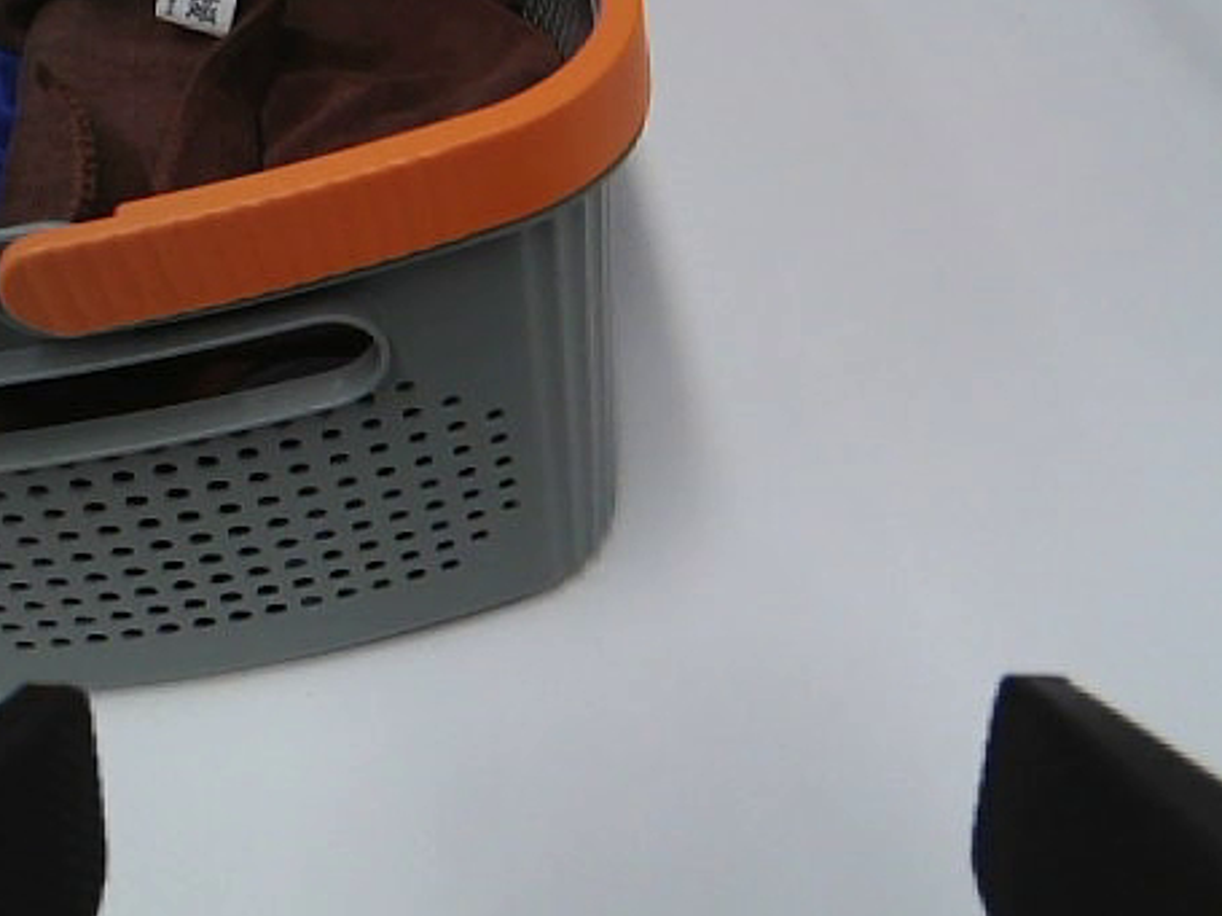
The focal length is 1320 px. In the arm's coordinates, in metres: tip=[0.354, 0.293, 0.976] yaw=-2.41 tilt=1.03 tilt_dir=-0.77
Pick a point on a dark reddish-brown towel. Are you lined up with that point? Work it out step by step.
Dark reddish-brown towel: pixel (261, 44)
Where the gripper would land, going straight down: below the picture
Error right in the picture ~ -0.104 m
Error up in the picture ~ 0.324 m
Picture right, in the arm's axes = (cos(yaw), sin(yaw)) = (cos(-2.41), sin(-2.41)) = (-0.744, -0.668)
Picture up, in the arm's axes = (-sin(yaw), cos(yaw)) = (0.668, -0.744)
Move = error right * picture right + error up * picture up = -0.104 * (-0.744, -0.668) + 0.324 * (0.668, -0.744) = (0.294, -0.172) m
Goal = tip + move = (0.354, 0.293) + (0.294, -0.172) = (0.648, 0.121) m
Length of the move = sqrt(0.294**2 + (-0.172)**2) = 0.341 m
Lined up (within 0.02 m)? 0.341 >= 0.02, so no
